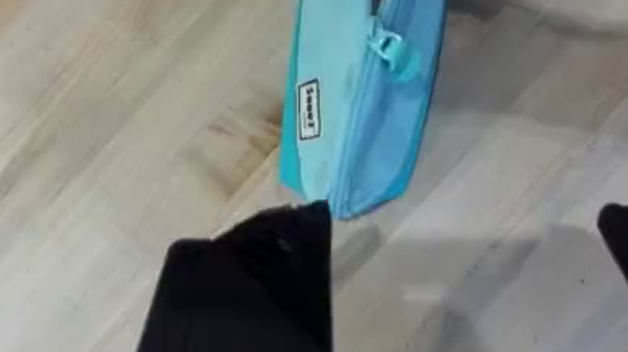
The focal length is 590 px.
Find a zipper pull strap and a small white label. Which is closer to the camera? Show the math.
Zipper pull strap: pixel (387, 42), depth ~ 27.0 cm
Small white label: pixel (310, 127), depth ~ 31.9 cm
Compare the depths: 27.0 < 31.9
Closer to the camera: zipper pull strap
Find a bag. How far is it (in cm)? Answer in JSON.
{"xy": [372, 5], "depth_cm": 27.8}
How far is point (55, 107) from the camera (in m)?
0.411
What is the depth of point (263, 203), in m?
0.370
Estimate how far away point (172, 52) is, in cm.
40.2
